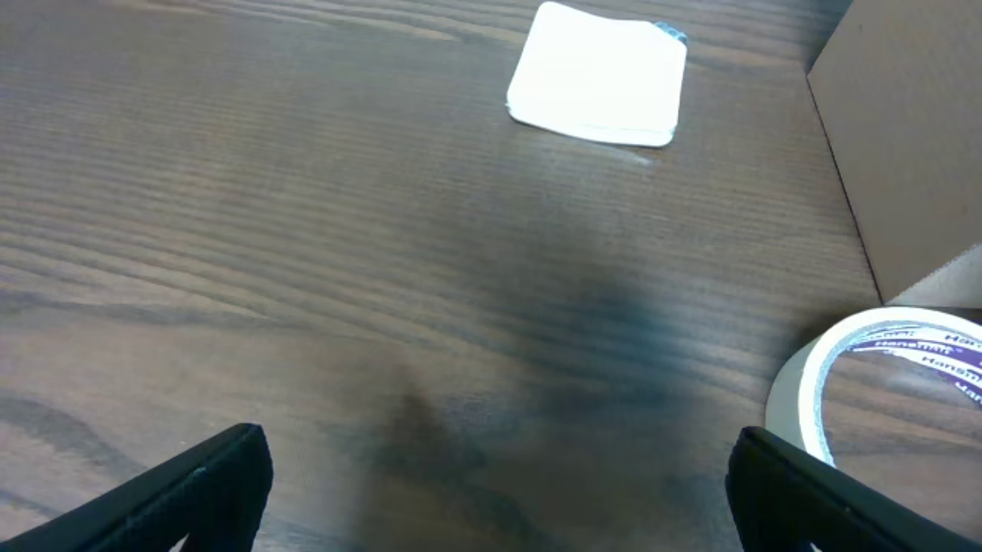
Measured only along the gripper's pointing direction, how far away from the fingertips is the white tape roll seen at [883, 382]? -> 7.6 centimeters
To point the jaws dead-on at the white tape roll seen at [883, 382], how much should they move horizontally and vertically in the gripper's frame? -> right 14.4 centimeters / down 4.3 centimeters
